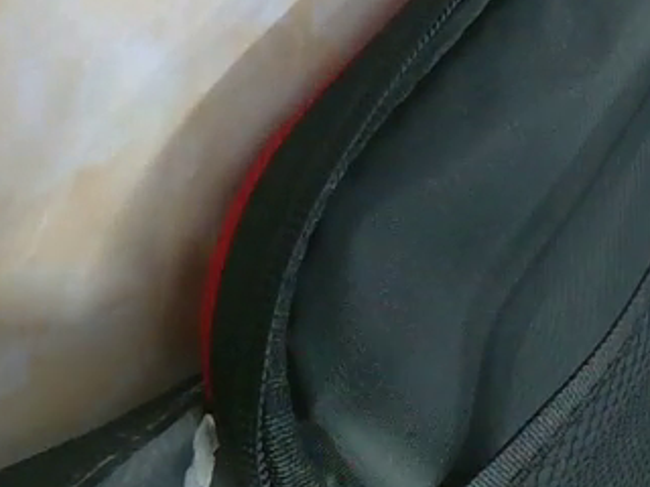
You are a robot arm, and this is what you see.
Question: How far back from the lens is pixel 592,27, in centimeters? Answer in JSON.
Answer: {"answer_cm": 16.0}

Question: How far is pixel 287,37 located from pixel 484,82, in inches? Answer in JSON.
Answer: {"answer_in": 1.4}

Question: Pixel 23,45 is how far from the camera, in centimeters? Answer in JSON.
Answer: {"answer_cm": 9.8}

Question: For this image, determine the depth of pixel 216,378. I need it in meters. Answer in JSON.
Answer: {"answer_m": 0.130}

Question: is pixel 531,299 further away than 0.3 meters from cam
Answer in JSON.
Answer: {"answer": false}

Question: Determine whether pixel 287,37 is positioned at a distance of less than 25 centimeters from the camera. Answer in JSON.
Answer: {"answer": true}

